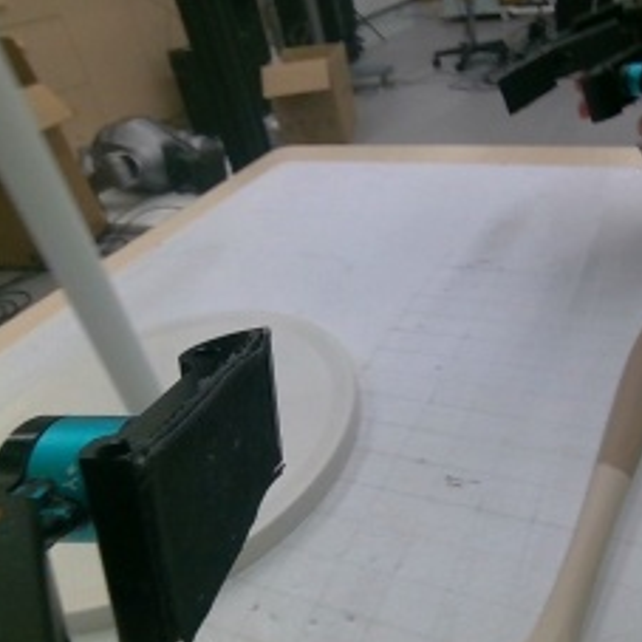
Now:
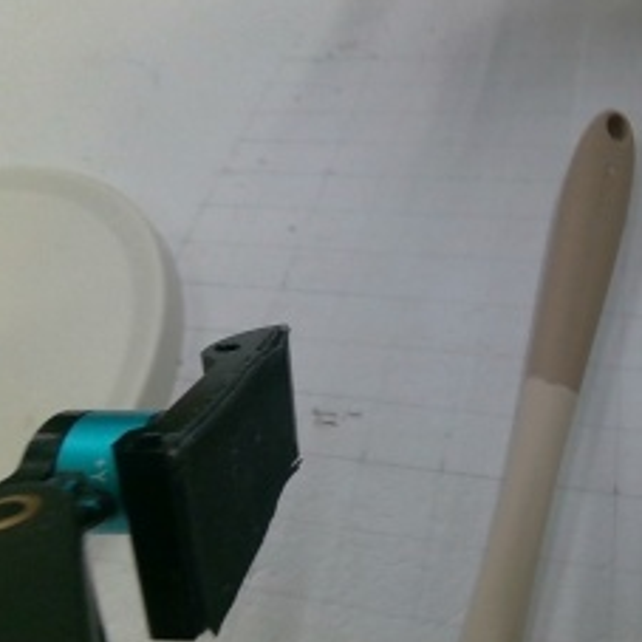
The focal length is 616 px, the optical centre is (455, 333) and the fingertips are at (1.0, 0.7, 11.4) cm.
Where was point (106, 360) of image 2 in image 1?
[311, 432]
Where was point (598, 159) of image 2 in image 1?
out of view
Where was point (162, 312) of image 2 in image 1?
[351, 408]
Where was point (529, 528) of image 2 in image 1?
[592, 559]
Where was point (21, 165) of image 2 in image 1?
[261, 310]
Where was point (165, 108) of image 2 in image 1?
[356, 287]
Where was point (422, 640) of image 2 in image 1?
[512, 621]
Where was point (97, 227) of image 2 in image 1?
[311, 352]
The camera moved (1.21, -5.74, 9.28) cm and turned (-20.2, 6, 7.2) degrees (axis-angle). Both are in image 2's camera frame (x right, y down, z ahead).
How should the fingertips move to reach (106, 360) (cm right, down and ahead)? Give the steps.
In image 1: (311, 432)
Lens distortion: small
Without the rotation = (311, 432) rotated by (20.2, -6, -7.2) degrees = (241, 235)
Parallax in x = 241 - 106 = 135 px
Pixels from centre = 241 - 455 = -214 px
Depth = (focal length · move right - pixels from centre · move ahead) / parallax = (616 · 1.21 - (-214) · 9.28) / 135 = (745.36 - (-1985.92)) / 135 = 2731.28 / 135 = 20.2 cm
Right of the camera = (x - centre x) · depth / focal length = (106 - 455) · 20.2 / 616 = -11.4 cm
Down from the camera = (y - centre y) · depth / focal length = (360 - 333) · 20.2 / 616 = 0.9 cm
From the fingertips = (right, down, depth) - fingertips = (-11.4, 0.9, 20.2) - (1.0, 0.7, 11.4) = (-12.4, 0.2, 8.8) cm
Between the fingers? no
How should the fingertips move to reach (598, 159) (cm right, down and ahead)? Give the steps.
In image 1: out of view, so can't triangulate
Depth ≈ 21.7 cm
Right of the camera = (x - centre x) · depth / focal length = (598 - 455) · 21.7 / 616 = 5.0 cm
Down from the camera = (y - centre y) · depth / focal length = (159 - 333) · 21.7 / 616 = -6.1 cm
From the fingertips = (right, down, depth) - fingertips = (5.0, -6.1, 21.7) - (1.0, 0.7, 11.4) = (4.0, -6.8, 10.3) cm
Between the fingers? no
